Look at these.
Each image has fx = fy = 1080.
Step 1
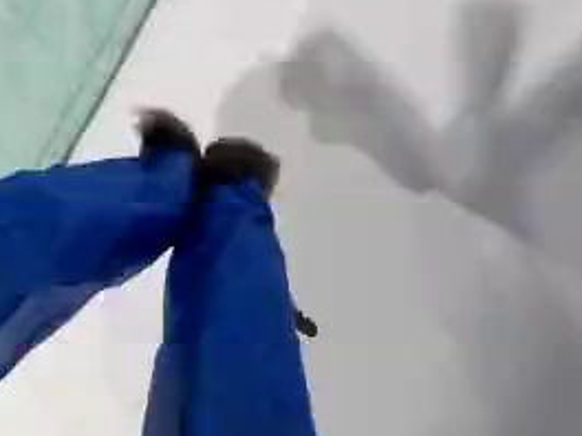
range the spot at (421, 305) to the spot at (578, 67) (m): 0.048
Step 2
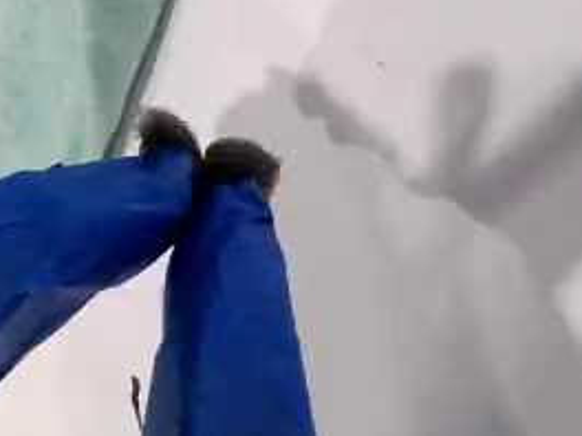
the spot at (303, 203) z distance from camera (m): 0.207
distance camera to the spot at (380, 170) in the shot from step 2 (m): 0.195
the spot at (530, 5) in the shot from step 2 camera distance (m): 0.175
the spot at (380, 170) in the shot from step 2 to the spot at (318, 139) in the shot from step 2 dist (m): 0.014
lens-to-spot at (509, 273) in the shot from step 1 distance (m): 0.174
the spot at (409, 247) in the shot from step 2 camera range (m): 0.194
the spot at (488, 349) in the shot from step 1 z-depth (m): 0.179
